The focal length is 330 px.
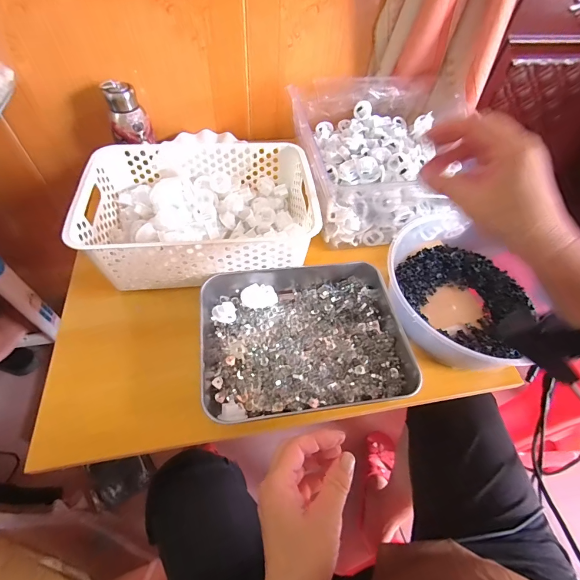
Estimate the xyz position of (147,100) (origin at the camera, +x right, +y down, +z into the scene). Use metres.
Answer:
(-0.279, -0.373, 0.648)

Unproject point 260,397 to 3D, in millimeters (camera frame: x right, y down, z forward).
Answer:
(-35, 131, 402)

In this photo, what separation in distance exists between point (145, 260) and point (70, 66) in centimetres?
42.5

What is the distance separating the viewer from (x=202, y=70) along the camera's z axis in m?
0.610

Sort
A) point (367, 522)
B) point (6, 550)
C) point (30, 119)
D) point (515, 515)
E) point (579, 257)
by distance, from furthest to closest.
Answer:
point (367, 522) > point (30, 119) > point (515, 515) > point (6, 550) > point (579, 257)

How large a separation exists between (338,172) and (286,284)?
0.202 meters

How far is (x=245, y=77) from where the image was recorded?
2.077 feet

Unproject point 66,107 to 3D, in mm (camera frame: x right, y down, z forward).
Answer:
(-416, -338, 613)

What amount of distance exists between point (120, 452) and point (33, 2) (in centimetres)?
65.6

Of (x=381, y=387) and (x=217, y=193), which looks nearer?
(x=381, y=387)

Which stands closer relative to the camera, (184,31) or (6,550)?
(6,550)

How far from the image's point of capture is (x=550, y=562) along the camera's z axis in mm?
388

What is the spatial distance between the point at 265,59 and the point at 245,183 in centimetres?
25.6

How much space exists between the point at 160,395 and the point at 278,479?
0.245 metres

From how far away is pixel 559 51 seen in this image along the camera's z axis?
0.910 meters

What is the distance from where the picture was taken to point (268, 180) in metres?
0.554

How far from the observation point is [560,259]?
234 millimetres

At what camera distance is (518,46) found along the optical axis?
0.881 meters

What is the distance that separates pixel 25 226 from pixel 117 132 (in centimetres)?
36.0

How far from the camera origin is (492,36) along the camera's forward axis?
1.759 ft

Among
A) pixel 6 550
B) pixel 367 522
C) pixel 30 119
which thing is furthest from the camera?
pixel 367 522

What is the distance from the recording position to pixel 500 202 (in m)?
0.245

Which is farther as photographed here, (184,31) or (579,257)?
(184,31)
